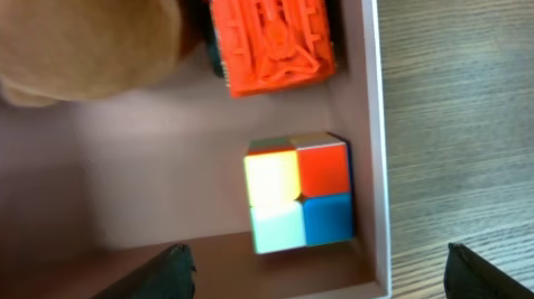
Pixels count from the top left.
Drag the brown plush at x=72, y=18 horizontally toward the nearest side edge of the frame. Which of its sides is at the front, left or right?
left
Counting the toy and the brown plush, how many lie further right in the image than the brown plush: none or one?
one
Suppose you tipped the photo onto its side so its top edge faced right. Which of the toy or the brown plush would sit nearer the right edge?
the brown plush
